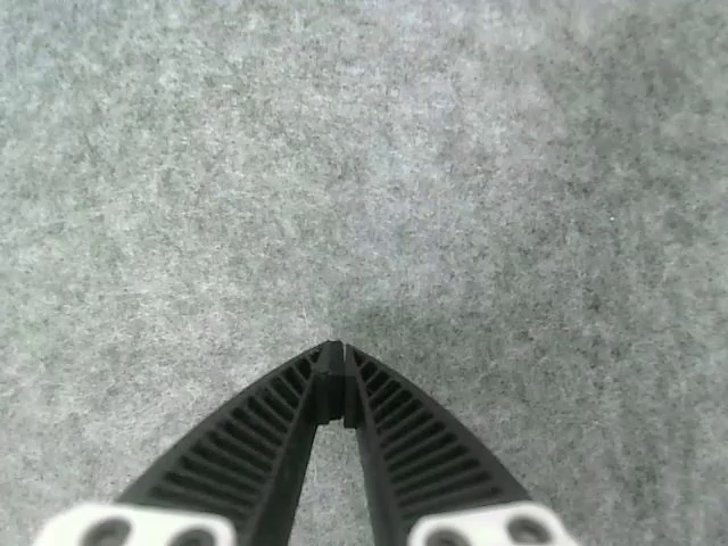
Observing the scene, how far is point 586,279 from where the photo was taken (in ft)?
0.448

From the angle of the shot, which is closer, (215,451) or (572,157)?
(215,451)

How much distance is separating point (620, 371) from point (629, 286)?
2.2 centimetres

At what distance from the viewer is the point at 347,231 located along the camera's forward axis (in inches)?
5.56

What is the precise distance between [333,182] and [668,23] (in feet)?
0.338

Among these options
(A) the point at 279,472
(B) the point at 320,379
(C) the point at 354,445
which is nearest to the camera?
(A) the point at 279,472

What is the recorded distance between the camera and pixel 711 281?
5.31 inches

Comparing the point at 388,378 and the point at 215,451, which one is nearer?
the point at 215,451

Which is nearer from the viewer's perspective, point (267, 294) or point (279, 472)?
point (279, 472)

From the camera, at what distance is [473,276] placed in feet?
0.453

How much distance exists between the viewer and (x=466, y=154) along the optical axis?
5.59 inches

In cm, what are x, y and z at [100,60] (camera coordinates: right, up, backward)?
(-8.0, 6.2, -15.0)

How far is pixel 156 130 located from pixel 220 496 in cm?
10.8

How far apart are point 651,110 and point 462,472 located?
113 mm

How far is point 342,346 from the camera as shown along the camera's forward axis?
13.5 cm

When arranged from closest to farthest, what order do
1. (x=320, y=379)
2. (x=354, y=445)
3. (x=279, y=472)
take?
(x=279, y=472), (x=320, y=379), (x=354, y=445)

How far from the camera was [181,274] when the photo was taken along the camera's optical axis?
0.142m

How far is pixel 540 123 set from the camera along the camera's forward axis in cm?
14.2

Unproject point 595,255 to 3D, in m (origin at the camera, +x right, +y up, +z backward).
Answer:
(0.059, 0.005, -0.137)

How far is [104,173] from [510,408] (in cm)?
13.0

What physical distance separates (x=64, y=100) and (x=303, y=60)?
0.071 meters

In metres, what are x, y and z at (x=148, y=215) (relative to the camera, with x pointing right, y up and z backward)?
(-0.064, 0.016, -0.145)

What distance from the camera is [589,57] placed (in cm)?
14.3
